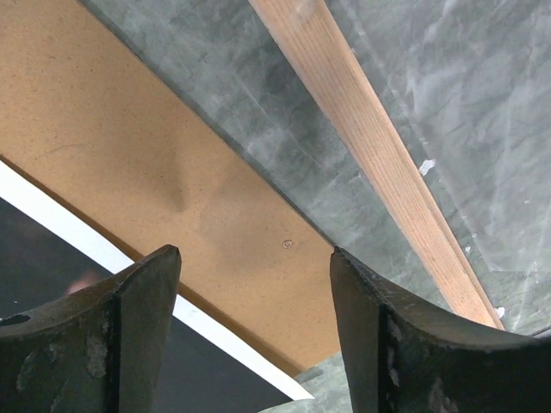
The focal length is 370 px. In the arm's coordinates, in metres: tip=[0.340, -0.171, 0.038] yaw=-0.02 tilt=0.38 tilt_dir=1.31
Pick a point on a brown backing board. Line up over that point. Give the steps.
Brown backing board: pixel (19, 66)
Where the gripper would land: (250, 218)
Gap right in the image ≈ -0.079 m
Gap up in the image ≈ 0.067 m
Image right, in the arm's axes = (cos(yaw), sin(yaw)) = (cos(-0.02), sin(-0.02)) = (1.000, -0.020)
Image up, in the arm's axes = (-sin(yaw), cos(yaw)) = (0.020, 1.000)
Move = gap right · image right + gap up · image up = -0.079 · (1.000, -0.020) + 0.067 · (0.020, 1.000) = (-0.078, 0.069) m
New position = tip + move = (0.340, -0.171) + (-0.078, 0.069) = (0.262, -0.102) m
Length of the move = √((-0.078)² + 0.069²) = 0.104 m
Lined up already (within 0.02 m)? 0.104 ≥ 0.02, so no
